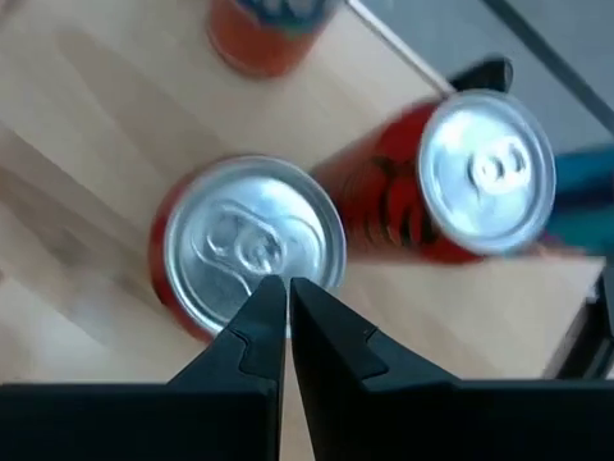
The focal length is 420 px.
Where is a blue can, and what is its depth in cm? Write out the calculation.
Position in the image: (609, 215)
Edges: (605, 147), (605, 255)
Span in the image = 255 - 147 = 108 px
Real span ≈ 4.5 cm
Distance = focal length * real span / span in the image = 420 * 4.5 / 108 = 17.5 cm
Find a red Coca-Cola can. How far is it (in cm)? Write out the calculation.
Position in the image: (439, 186)
Edges: (418, 104), (456, 262)
Span in the image = sqrt((456 - 418)^2 + (262 - 104)^2) = 163 px
Real span ≈ 5.7 cm
Distance = focal length * real span / span in the image = 420 * 5.7 / 163 = 14.7 cm
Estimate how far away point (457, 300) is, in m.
0.273
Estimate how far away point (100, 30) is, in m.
0.237
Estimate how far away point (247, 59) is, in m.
0.229
